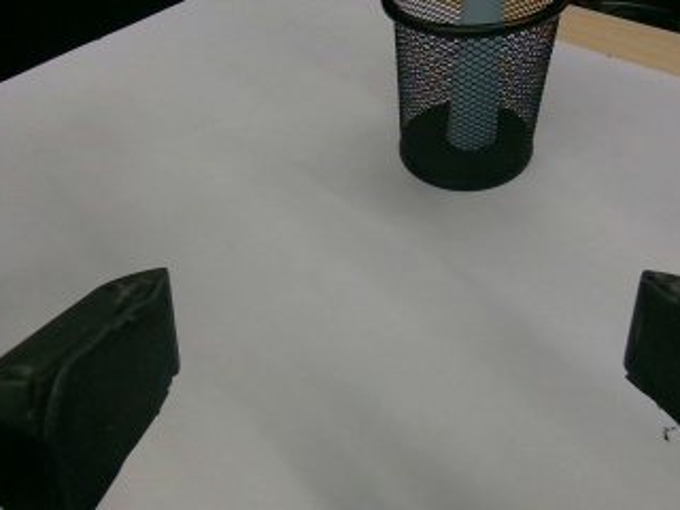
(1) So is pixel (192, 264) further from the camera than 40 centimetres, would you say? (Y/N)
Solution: N
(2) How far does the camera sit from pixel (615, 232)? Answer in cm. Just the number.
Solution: 23.4
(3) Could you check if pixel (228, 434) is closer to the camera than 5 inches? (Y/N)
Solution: N
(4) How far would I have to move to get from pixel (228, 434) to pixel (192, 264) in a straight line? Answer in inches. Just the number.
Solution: 4.1
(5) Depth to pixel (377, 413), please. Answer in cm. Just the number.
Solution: 19.6
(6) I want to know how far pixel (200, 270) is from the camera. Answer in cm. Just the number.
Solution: 26.1
